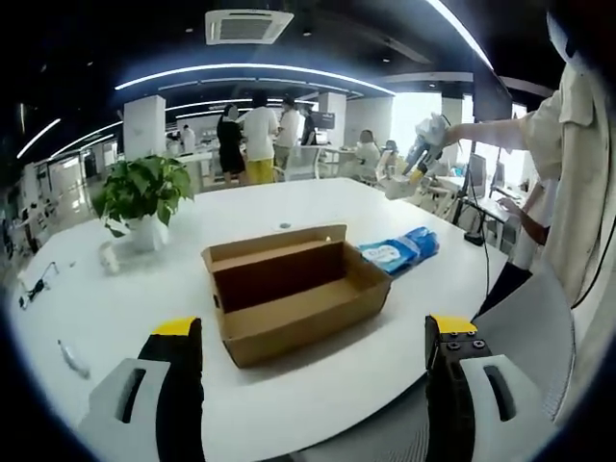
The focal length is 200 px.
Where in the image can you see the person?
[577,173]

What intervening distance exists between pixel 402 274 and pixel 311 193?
0.687m

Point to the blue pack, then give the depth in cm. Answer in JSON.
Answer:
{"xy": [398, 248], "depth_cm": 53.6}

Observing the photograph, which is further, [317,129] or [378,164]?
[317,129]

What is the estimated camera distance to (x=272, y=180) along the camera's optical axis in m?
2.671

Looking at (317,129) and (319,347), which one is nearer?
(319,347)

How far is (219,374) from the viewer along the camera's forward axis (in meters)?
0.233

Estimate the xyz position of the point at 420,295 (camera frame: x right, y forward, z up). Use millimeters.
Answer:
(245, 413, -155)

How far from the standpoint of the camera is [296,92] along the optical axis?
5707mm

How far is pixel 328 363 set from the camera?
27.6 cm

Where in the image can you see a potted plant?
(140, 192)

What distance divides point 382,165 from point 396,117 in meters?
3.176

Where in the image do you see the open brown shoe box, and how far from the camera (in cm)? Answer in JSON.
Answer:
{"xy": [295, 293], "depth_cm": 41.9}

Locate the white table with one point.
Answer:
(115,318)

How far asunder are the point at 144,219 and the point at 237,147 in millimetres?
2283

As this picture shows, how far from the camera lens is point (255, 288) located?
381mm

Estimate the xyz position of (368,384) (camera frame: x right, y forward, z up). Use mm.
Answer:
(81, 237, -237)

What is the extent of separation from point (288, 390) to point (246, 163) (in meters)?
2.632

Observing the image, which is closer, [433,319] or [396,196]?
[433,319]

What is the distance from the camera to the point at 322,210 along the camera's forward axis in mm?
854

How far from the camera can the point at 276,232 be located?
661mm

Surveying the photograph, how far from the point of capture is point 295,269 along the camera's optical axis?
415 mm
